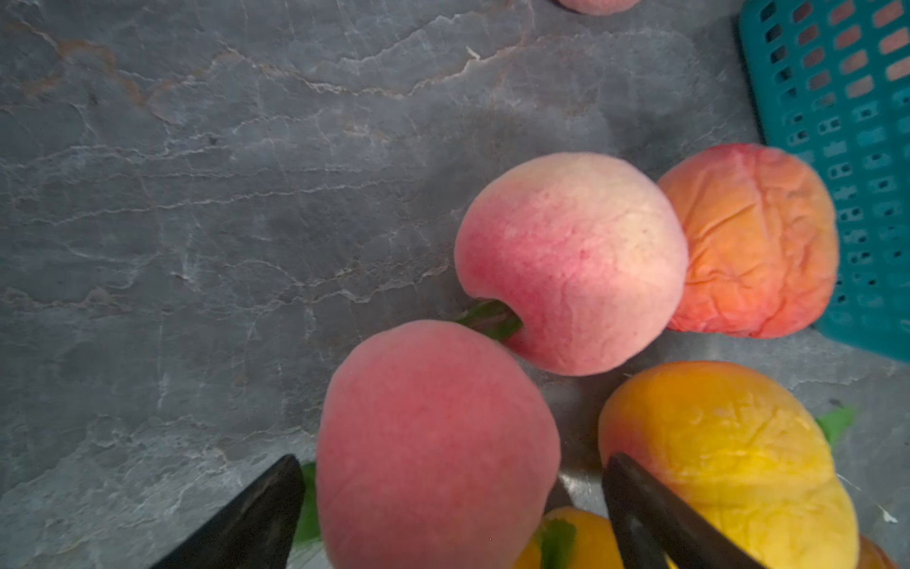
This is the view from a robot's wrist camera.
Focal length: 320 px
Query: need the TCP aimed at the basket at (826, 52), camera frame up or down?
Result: Move up in the image.
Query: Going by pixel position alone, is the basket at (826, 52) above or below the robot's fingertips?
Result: In the image, the basket at (826, 52) is above the robot's fingertips.
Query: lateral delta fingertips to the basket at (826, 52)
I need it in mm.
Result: Just about 175 mm to the right.
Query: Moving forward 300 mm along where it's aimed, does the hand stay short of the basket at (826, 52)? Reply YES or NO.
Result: NO.
